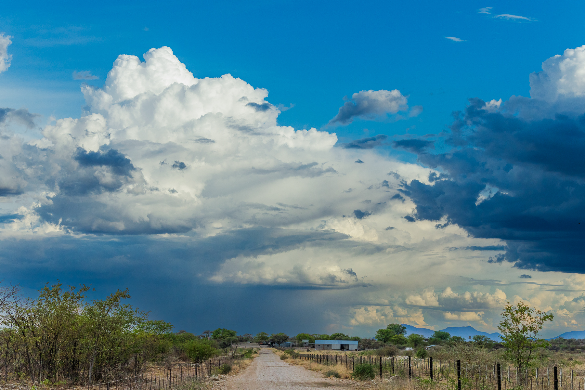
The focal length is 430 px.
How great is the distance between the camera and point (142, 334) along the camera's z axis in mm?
37219

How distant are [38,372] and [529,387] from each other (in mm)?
29184

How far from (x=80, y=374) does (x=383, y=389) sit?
804 inches

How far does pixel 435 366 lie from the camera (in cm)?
5206

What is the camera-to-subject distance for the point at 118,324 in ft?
91.2

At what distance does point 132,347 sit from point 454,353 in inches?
904

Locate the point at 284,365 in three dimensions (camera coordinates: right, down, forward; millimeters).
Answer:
(-1248, 26665, 68062)

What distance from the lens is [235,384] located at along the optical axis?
36.0 metres

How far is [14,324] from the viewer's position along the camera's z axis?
81.7 ft

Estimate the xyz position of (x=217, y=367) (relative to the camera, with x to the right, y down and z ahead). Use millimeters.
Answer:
(-9189, 21200, 53500)

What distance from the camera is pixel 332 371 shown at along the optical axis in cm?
4488

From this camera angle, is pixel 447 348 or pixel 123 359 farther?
pixel 447 348

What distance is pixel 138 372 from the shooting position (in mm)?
33906

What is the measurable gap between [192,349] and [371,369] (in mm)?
30708

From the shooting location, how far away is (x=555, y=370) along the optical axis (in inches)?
768

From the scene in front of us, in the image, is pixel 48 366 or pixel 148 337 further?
pixel 148 337

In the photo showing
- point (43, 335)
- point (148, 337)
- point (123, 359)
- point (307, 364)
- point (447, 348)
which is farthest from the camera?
point (307, 364)

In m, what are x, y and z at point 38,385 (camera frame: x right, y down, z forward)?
(-13.83, 10.36, 23.64)

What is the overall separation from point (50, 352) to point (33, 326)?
2060mm

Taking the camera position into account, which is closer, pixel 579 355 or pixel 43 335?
pixel 43 335

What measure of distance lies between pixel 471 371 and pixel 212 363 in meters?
43.1

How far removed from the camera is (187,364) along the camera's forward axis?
188 feet

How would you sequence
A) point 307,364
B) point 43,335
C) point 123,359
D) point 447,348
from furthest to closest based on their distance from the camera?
point 307,364
point 447,348
point 123,359
point 43,335
